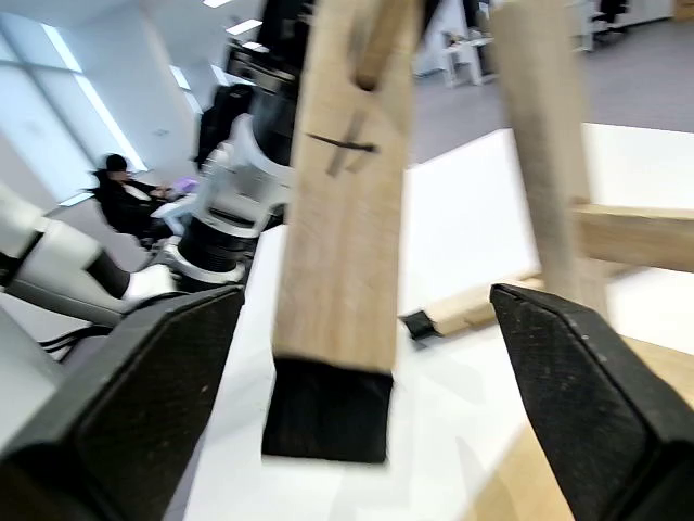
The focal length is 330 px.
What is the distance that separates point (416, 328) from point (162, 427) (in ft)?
0.937

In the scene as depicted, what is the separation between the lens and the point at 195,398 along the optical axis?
0.253 feet

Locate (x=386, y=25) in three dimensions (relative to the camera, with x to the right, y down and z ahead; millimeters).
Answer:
(10, -90, 119)

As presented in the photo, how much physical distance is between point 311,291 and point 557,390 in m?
0.075

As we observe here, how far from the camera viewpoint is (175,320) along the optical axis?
6.8 cm

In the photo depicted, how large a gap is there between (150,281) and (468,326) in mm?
313

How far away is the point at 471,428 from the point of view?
24.0 cm

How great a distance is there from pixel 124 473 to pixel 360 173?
0.107 metres

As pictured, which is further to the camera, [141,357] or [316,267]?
[316,267]

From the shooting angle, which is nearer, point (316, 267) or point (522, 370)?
point (522, 370)

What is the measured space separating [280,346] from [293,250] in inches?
1.31

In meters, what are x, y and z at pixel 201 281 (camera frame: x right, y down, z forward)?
(-0.161, 0.005, 0.336)

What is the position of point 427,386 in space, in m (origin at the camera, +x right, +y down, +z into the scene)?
(0.059, 0.094, 0.283)

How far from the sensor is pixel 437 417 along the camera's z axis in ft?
0.844

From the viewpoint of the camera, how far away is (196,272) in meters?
0.331

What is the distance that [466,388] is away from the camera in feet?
0.879

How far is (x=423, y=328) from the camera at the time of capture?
32.9 cm

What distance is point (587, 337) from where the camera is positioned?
0.062 meters

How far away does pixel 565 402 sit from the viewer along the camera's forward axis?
67 millimetres

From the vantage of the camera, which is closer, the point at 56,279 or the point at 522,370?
the point at 522,370

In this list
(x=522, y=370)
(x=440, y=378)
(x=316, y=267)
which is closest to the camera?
(x=522, y=370)

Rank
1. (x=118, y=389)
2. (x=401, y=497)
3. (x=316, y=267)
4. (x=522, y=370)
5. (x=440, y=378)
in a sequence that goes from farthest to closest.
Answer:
1. (x=440, y=378)
2. (x=401, y=497)
3. (x=316, y=267)
4. (x=522, y=370)
5. (x=118, y=389)
